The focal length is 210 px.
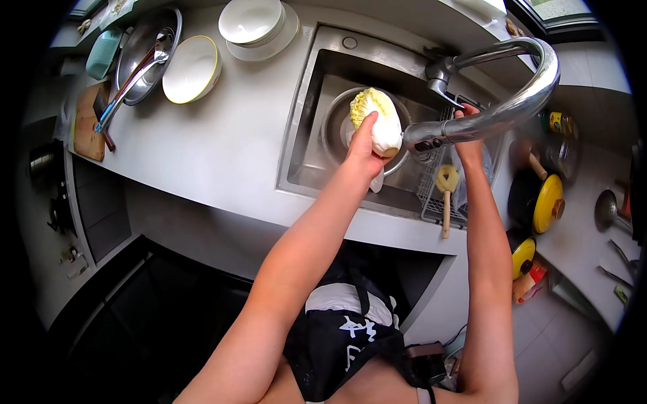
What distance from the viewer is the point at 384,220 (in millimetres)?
541

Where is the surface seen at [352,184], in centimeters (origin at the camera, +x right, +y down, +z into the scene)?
(3.5, -1.5, 34.3)

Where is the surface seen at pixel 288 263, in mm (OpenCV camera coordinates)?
(-57, 95, 269)

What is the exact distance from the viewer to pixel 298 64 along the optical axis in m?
0.421

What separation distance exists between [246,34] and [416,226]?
63.9 centimetres

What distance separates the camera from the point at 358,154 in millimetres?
364

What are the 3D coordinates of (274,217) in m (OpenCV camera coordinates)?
(-0.150, 0.063, 0.536)

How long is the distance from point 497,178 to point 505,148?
0.105 meters

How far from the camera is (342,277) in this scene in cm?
54.6

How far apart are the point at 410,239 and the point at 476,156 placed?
309 mm

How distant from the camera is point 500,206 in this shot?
21.66 inches

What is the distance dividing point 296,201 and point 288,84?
293 millimetres

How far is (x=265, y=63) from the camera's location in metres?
0.415

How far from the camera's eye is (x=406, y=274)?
106.3cm

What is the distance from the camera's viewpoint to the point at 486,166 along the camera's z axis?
0.510 m

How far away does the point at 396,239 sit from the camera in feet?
1.792

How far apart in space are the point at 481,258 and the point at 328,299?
13.42 inches
